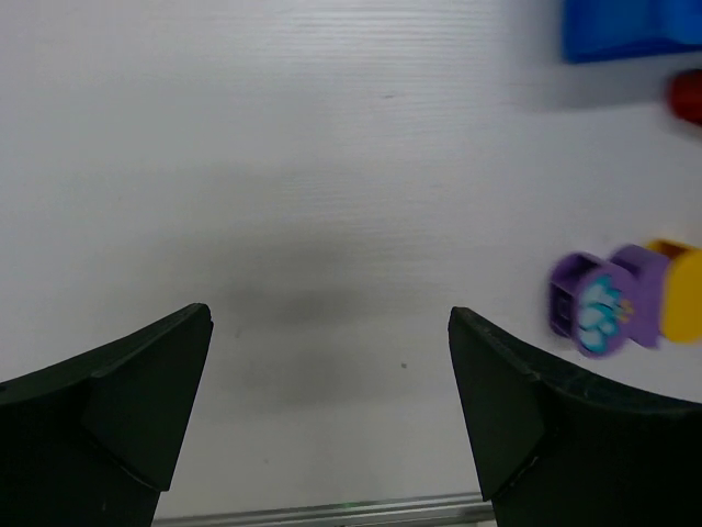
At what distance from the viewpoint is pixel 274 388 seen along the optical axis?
29.8 cm

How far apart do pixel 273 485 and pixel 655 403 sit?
312 millimetres

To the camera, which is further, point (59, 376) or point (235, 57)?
point (235, 57)

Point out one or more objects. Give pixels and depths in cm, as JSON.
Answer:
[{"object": "purple brick", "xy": [599, 302], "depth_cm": 26.0}, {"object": "table", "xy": [329, 132], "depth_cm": 24.9}, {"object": "yellow brick", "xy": [680, 291], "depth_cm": 26.2}]

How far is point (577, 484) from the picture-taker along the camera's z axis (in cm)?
6.8

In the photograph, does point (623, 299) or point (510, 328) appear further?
point (510, 328)

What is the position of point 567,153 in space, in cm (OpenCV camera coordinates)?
(13.8, -7.0, 26.3)

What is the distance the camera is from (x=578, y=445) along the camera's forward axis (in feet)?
0.22

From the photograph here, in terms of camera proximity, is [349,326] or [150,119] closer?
[150,119]

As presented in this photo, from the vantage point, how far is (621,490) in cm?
6.0

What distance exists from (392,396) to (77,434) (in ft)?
0.83

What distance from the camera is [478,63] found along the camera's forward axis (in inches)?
9.57

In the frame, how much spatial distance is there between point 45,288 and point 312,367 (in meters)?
0.17

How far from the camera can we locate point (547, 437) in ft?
0.25

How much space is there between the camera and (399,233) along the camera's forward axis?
27.0 centimetres

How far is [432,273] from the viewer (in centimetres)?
28.0

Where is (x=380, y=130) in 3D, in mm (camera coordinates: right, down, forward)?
(22, -80, 250)

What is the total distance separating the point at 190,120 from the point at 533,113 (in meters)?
0.20
